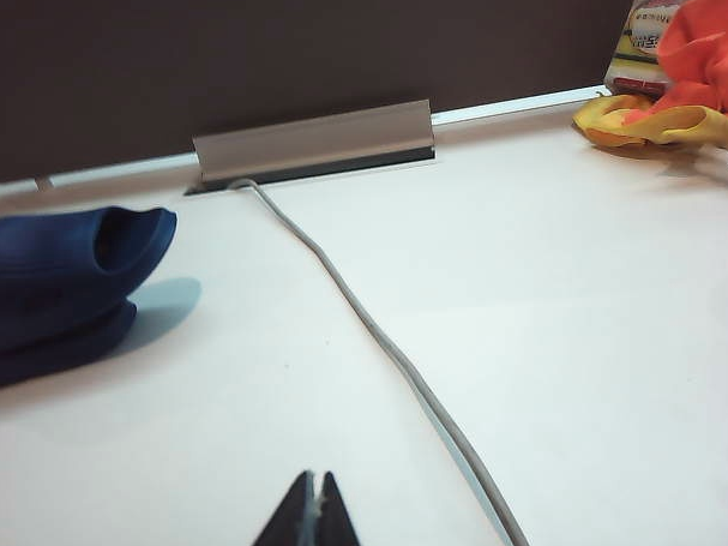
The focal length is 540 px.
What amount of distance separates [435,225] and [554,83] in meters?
0.355

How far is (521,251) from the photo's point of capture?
0.513m

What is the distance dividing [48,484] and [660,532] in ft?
1.249

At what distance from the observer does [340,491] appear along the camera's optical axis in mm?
325

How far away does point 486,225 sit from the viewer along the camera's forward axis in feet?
1.868

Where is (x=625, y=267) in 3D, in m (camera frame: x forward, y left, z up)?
(0.461, -0.221, 0.005)

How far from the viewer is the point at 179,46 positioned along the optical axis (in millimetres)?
801

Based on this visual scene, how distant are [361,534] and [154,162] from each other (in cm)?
80.8

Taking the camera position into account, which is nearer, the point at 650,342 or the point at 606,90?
the point at 650,342

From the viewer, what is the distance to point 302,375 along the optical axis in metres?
0.425

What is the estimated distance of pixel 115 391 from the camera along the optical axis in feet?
1.485

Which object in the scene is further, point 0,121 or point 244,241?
point 0,121

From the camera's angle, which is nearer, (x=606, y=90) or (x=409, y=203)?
(x=409, y=203)

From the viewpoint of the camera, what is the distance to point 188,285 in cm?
58.4

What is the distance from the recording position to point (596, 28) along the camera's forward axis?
74.0cm

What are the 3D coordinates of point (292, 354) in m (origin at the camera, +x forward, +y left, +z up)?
(0.448, 0.059, -0.067)

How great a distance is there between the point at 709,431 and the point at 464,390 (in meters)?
0.144
